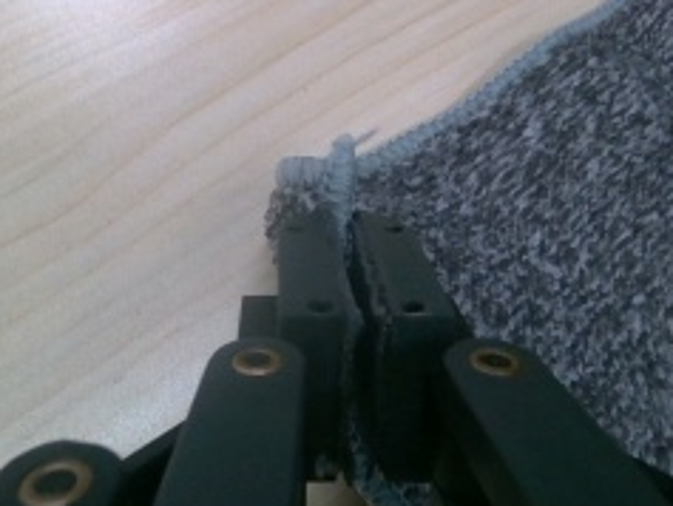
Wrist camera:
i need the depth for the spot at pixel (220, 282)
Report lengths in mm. The camera is 133 mm from the spot at pixel (220, 282).
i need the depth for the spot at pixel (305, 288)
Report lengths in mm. The camera is 86 mm from the spot at pixel (305, 288).
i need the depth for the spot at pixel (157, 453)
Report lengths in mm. The camera is 67 mm from the spot at pixel (157, 453).
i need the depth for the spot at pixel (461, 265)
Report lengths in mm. The camera is 119 mm from the spot at pixel (461, 265).
